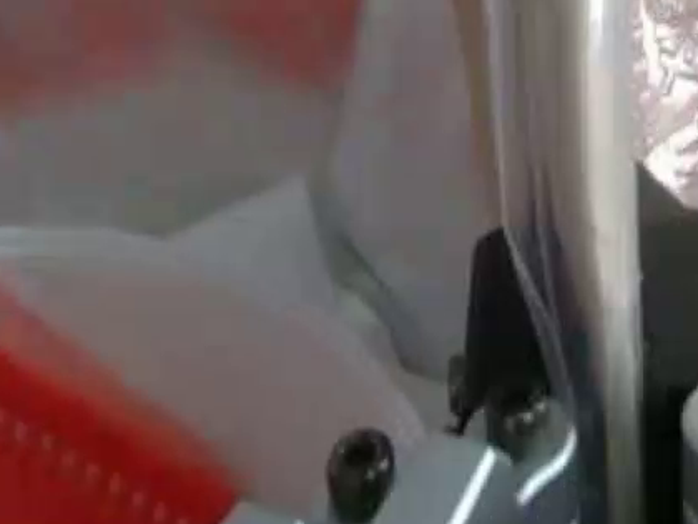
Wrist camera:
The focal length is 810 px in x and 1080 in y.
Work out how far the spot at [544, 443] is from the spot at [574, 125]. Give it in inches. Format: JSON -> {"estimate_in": 1.1}
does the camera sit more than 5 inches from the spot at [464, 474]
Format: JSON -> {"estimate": false}
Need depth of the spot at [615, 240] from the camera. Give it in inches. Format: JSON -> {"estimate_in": 3.8}
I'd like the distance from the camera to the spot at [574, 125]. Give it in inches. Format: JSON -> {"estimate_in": 3.8}
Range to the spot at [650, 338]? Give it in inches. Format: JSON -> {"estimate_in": 4.0}
